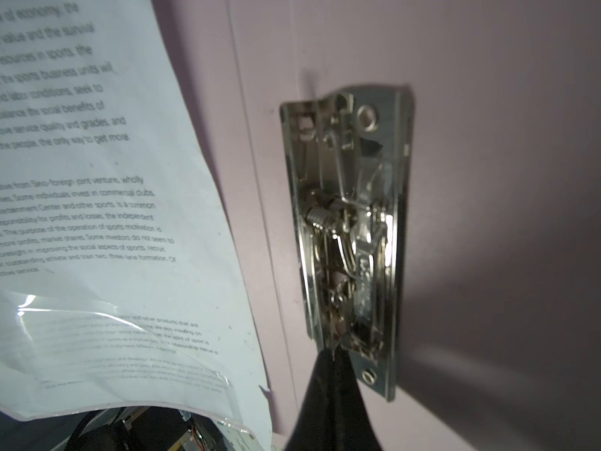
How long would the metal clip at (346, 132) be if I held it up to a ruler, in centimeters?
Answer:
7.9 centimeters
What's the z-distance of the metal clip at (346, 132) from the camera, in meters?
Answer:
0.065 meters
